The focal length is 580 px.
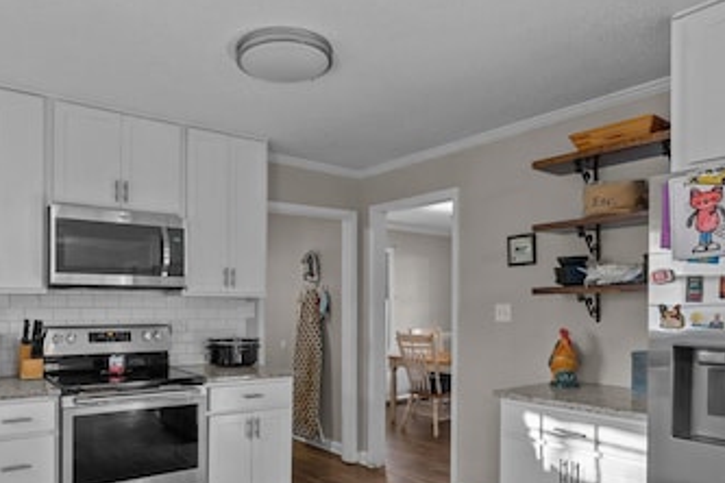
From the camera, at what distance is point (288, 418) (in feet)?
11.4

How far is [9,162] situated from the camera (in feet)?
9.52

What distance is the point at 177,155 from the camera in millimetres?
3490

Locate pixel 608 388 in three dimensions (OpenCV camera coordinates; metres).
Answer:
(1.26, 0.78, 3.07)

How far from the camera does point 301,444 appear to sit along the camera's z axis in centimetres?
509

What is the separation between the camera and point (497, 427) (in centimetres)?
358

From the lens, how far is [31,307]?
311 centimetres

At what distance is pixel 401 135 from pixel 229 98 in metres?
1.21

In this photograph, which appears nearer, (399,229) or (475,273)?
(475,273)

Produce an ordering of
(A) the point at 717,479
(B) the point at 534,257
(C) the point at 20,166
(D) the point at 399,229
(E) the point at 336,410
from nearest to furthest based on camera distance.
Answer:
(A) the point at 717,479 → (C) the point at 20,166 → (B) the point at 534,257 → (E) the point at 336,410 → (D) the point at 399,229

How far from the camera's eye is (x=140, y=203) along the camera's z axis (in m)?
3.33

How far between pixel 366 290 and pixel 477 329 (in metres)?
1.07

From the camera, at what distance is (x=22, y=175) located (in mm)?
2934

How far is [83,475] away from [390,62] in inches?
96.7

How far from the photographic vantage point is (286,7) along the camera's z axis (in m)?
2.26

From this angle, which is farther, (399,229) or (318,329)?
(399,229)

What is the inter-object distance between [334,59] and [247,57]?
16.6 inches

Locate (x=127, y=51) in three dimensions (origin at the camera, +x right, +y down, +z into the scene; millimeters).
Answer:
(-1038, -817, 2569)

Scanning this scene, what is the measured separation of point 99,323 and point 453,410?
7.71ft

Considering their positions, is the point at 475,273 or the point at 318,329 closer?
the point at 475,273

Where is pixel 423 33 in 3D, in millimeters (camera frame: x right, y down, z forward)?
(230, -822, 2518)

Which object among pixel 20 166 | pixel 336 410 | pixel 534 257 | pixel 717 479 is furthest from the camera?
pixel 336 410

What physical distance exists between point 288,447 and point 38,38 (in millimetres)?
2544
